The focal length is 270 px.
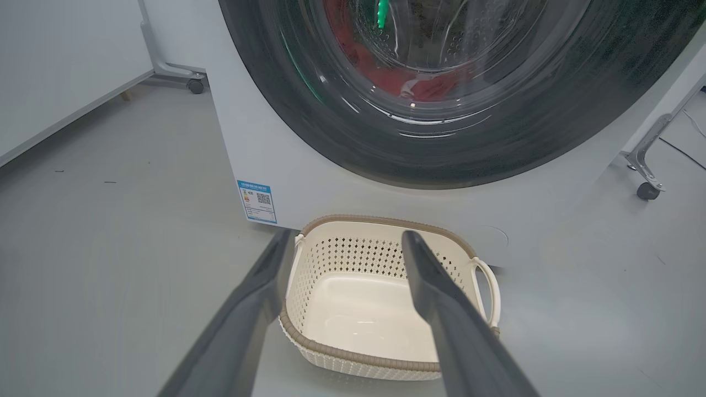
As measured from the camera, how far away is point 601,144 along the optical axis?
339 mm

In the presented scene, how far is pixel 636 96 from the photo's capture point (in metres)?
0.257

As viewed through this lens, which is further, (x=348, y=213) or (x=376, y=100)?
(x=348, y=213)

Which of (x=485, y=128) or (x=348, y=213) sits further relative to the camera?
(x=348, y=213)

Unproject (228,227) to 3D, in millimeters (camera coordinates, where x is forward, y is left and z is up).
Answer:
(527, 249, -36)

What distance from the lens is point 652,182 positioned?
0.786 metres

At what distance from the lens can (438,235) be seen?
0.429 meters

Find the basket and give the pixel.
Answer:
(342, 258)

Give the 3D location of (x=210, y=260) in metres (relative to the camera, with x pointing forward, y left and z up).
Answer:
(0.471, 0.256, -0.090)

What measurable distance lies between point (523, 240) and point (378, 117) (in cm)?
34.9

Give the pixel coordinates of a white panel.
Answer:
(55, 82)

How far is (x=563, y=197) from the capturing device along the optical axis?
1.330 ft

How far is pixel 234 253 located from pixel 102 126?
58.8cm

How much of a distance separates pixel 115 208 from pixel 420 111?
60.0 cm

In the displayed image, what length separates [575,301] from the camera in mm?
536

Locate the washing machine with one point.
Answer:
(309, 188)

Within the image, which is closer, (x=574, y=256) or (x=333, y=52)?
(x=333, y=52)

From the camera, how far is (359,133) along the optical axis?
35.3 centimetres

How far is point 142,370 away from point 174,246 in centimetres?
20.3

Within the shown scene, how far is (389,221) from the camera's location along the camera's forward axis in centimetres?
45.5
